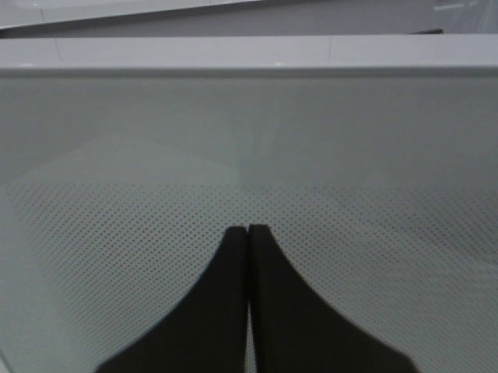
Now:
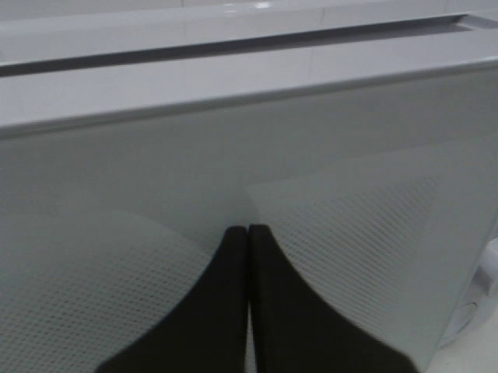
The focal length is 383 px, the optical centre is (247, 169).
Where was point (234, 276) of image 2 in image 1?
on the gripper
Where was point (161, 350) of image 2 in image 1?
on the gripper
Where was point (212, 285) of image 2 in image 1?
on the gripper
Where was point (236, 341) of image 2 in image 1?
on the gripper
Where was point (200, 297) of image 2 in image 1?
on the gripper
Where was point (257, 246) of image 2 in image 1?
on the gripper
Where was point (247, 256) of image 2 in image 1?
on the gripper
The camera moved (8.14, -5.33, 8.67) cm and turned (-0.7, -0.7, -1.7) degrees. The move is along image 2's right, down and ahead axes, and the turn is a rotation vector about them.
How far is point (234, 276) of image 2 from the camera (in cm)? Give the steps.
Match in image 1: it moves with the camera, so can't triangulate
Depth by eye ≈ 8.8 cm
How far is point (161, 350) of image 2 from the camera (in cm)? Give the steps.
Match in image 1: it moves with the camera, so can't triangulate
Depth by eye ≈ 6.2 cm
